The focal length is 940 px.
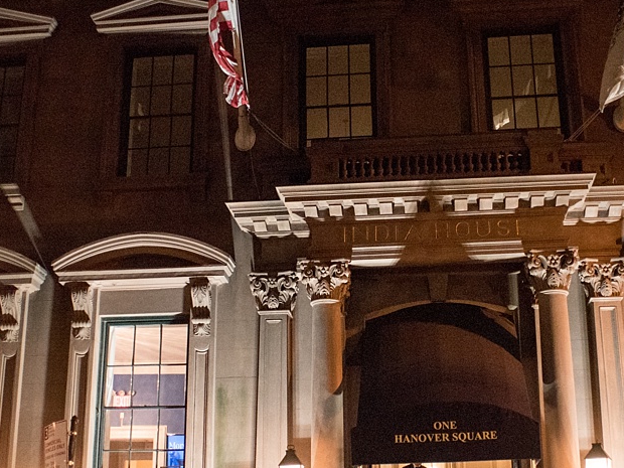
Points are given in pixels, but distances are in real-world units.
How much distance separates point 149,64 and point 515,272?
7989 millimetres

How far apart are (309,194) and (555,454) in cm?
556

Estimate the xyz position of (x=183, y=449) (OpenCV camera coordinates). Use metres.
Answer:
(-2.11, 3.59, 15.58)

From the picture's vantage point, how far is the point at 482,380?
14.4 metres

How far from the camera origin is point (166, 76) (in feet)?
59.4

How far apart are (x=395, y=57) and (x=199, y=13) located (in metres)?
3.74

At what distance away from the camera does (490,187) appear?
14.8 metres

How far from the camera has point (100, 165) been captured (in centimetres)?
1739

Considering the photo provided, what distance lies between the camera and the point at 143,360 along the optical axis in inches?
646

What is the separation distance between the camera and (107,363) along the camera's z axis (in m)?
16.3

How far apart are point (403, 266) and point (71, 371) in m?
5.85

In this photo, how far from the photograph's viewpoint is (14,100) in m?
18.4

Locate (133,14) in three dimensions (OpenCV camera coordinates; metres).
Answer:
(-3.33, -4.10, 18.17)

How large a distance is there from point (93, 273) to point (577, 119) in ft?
28.7

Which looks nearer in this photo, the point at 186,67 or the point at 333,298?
the point at 333,298

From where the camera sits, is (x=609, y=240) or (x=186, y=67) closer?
(x=609, y=240)

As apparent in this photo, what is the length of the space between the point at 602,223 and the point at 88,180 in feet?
29.8

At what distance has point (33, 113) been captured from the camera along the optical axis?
1794 centimetres

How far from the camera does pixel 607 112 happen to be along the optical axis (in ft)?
53.1

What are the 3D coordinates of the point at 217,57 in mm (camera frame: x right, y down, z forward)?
(-1406, -2648, 14544)
